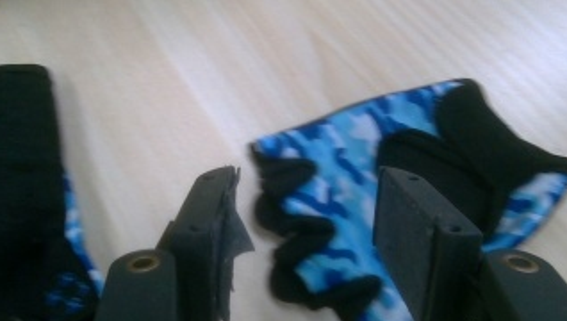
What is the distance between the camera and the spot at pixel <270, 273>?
About 14.3 centimetres
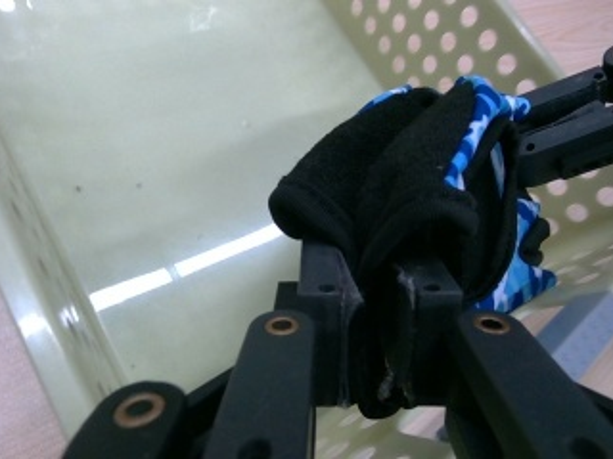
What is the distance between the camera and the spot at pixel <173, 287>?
About 16.6 centimetres
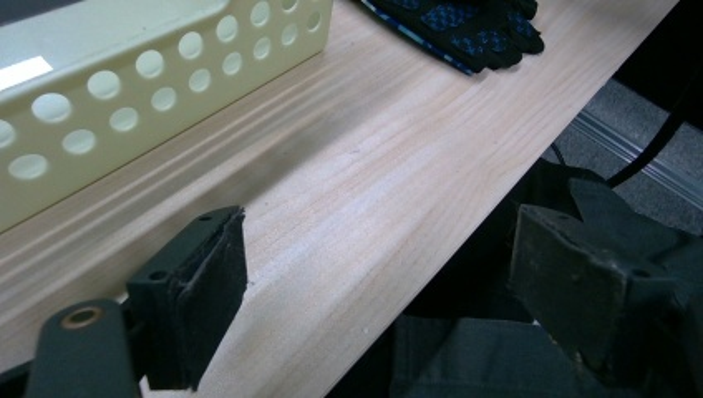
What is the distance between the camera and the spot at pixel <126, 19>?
About 17.7 centimetres
